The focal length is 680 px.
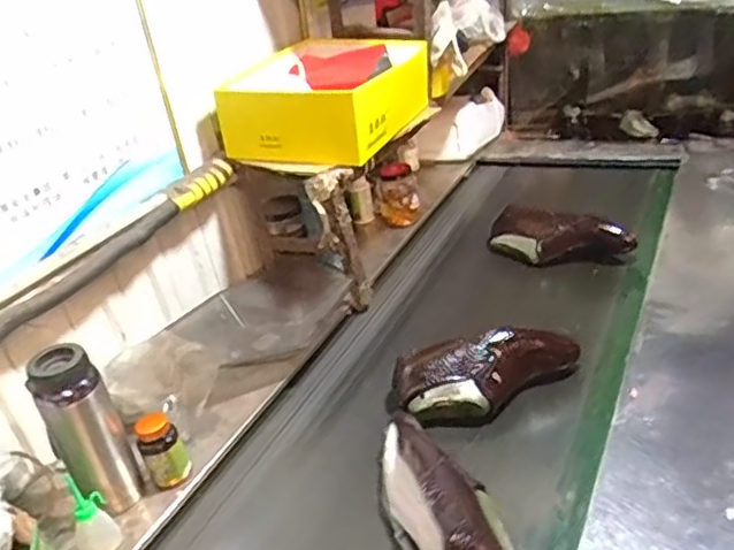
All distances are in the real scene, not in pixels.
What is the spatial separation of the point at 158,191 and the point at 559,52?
35.56 inches

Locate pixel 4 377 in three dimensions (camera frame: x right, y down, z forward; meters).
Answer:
(-0.472, 0.134, 0.880)

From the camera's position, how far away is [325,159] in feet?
3.50

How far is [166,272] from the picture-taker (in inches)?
43.52

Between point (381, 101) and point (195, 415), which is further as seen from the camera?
point (381, 101)

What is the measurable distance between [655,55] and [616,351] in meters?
0.69

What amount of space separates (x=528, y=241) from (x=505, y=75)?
497 mm

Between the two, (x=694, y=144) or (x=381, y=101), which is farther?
(x=694, y=144)

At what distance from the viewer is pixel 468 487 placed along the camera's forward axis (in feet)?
2.61

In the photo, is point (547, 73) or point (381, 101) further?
point (547, 73)

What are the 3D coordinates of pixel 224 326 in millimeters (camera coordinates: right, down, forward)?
(-245, 88, 1168)

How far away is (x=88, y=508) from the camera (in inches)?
31.48

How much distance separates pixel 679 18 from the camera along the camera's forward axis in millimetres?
1238

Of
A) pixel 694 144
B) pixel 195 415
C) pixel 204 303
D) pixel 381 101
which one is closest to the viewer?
pixel 195 415

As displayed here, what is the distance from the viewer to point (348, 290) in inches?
46.54

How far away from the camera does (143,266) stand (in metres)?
1.07

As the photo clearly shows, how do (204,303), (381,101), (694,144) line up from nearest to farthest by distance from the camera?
(381,101) → (204,303) → (694,144)

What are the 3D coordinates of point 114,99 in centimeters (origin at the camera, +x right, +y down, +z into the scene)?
(-35.5, -24.7, 95.1)

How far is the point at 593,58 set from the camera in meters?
1.41

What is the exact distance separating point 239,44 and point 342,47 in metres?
0.21

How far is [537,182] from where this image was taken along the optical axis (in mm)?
1414

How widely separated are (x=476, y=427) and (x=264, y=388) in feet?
1.09

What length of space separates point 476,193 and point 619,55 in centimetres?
39.5
